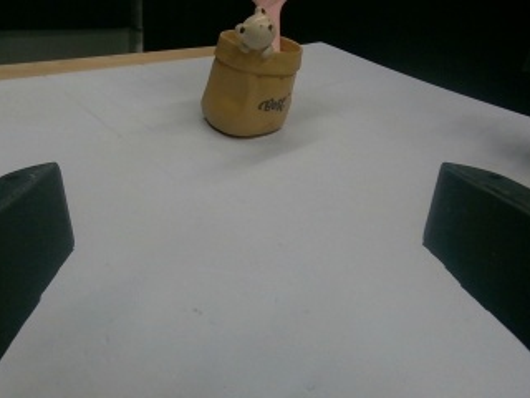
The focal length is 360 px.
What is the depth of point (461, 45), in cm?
63.9
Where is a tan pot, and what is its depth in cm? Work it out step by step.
Position in the image: (245, 101)
Opposite edges: (237, 137), (258, 51)
Apparent size = sqrt((258 - 237)**2 + (137 - 51)**2) = 89 px
Real size ~ 7.3 cm
Distance = focal length * real size / apparent size = 360 * 7.3 / 89 = 29.5 cm
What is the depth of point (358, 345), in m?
0.174
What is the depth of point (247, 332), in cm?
17.1
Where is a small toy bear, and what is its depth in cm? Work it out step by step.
Position in the image: (255, 32)
Opposite edges: (241, 38), (273, 29)
Apparent size = sqrt((273 - 241)**2 + (38 - 29)**2) = 33 px
Real size ~ 2.5 cm
Distance = focal length * real size / apparent size = 360 * 2.5 / 33 = 27.3 cm
